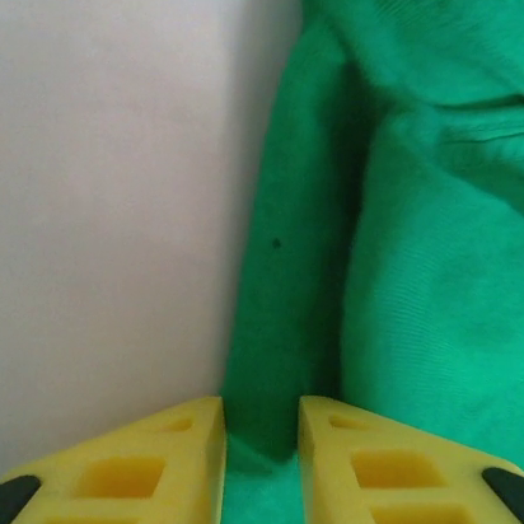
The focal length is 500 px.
Could you tell me how far to the left or right the green cloth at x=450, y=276 is from the fingers?

right 3.6 cm

Approach-axis distance from fingertips to the green cloth, please.

1.3 cm

Camera frame question: should the TCP go up or down to point at the green cloth?

up

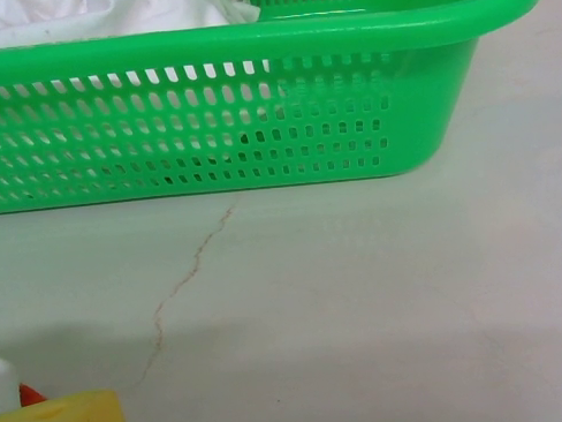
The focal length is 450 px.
Could you tell me how far to the left or right the cloth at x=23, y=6 is from the fingers?

left 15.6 cm

Approach-axis distance from fingertips to the cloth, please.

17.5 cm

Camera frame question: should the TCP go up or down to point at the basket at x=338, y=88?

up

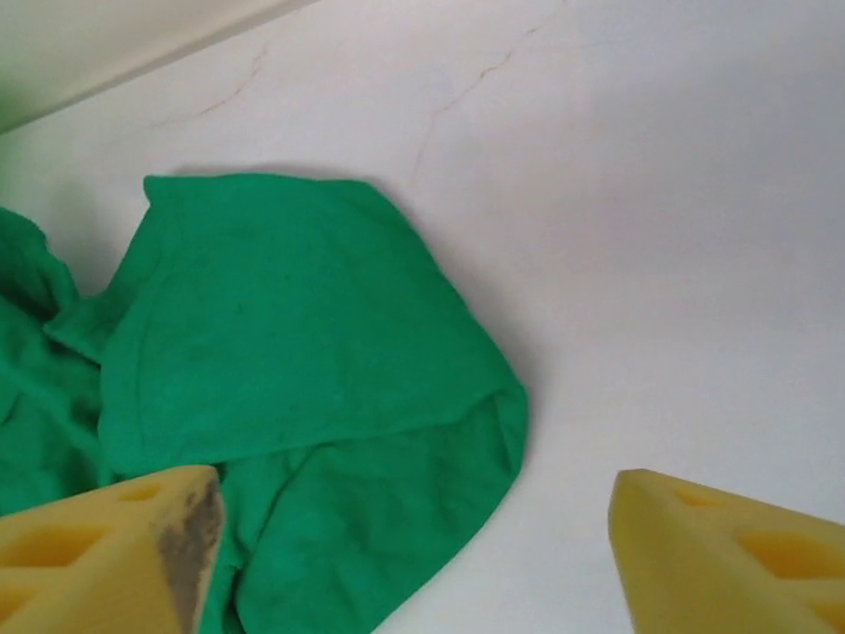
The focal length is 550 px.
Could you tell me how far to the left or right the green cloth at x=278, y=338 is from the fingers?

left 7.1 cm

Approach-axis distance from fingertips to the green cloth, please.

17.9 cm

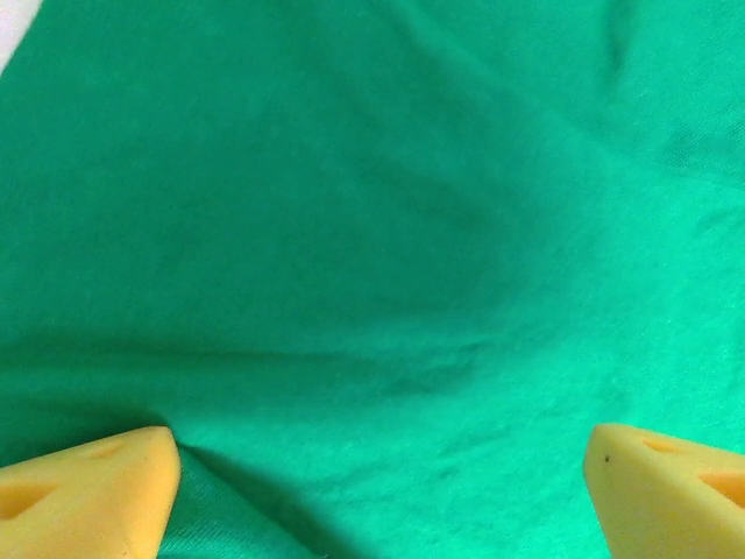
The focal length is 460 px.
Approach-axis distance from fingertips to the green cloth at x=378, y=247, please.

3.0 cm

